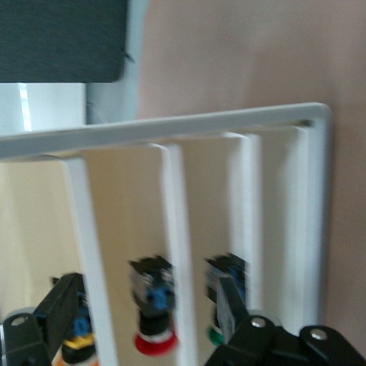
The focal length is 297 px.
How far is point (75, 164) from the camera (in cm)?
17.0
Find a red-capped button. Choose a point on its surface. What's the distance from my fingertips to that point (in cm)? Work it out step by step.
Where the fingertips would meet: at (146, 297), depth ≈ 16.4 cm
Red-capped button: at (153, 336), depth ≈ 24.9 cm
Forward = object depth - fingertip depth = 24.9 - 16.4 = 8.5 cm
Right of the fingertips ≈ 0.1 cm
Down from the fingertips ≈ 6.5 cm
Total distance = sqrt(forward^2 + right^2 + down^2) = sqrt(8.5^2 + 0.1^2 + 6.5^2) = 10.7 cm
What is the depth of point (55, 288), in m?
0.137
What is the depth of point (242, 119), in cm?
21.5
